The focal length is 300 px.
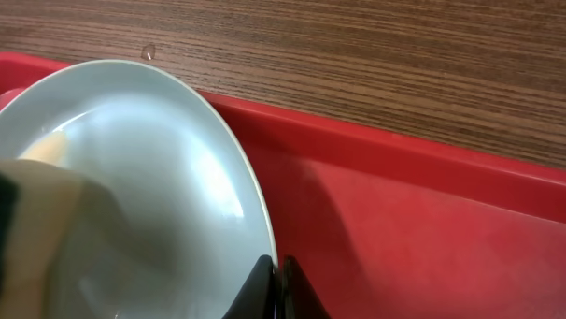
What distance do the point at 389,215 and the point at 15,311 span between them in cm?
14.4

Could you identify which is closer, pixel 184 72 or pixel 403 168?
pixel 403 168

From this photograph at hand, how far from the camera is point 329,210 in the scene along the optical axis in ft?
0.411

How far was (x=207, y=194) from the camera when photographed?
118mm

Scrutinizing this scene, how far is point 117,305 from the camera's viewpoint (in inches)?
4.92

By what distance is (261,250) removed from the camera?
10.6 cm

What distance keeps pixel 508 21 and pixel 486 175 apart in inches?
2.75

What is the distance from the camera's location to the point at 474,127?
12.2 cm

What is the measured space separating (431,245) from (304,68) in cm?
9.2

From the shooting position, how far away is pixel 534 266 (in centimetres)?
10.7

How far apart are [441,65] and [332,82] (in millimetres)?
46

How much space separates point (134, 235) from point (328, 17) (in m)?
0.132

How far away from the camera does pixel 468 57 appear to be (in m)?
0.127

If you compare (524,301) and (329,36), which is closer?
(524,301)

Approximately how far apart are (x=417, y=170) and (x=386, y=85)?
0.133 ft

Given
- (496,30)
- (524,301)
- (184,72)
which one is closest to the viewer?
(524,301)

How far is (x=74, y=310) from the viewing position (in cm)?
12.5

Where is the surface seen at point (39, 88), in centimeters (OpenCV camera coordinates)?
(-11.4, -3.3, 13.8)

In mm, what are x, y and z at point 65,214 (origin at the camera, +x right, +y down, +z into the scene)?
(-92, 23, 125)

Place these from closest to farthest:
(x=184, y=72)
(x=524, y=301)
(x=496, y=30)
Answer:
(x=524, y=301) < (x=496, y=30) < (x=184, y=72)

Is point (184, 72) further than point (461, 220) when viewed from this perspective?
Yes

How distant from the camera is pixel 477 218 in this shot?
0.113 meters

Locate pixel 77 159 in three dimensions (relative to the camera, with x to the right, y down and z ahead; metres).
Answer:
(-0.100, 0.000, 0.144)
